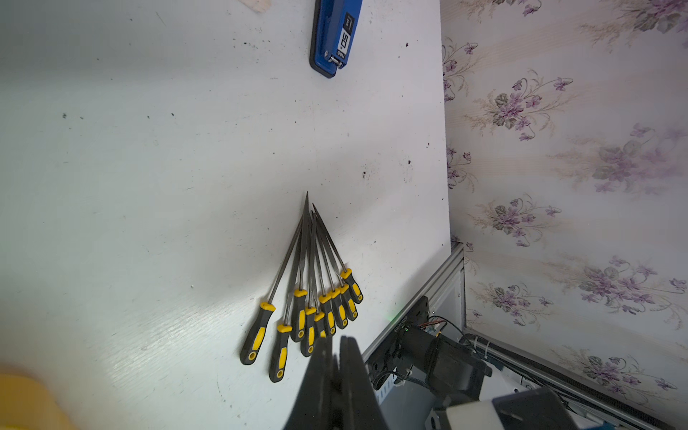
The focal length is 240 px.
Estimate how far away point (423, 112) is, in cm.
46.5
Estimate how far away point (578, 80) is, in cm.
42.8
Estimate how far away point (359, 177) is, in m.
0.36
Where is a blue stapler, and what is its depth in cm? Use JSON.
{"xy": [335, 20], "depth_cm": 26.3}
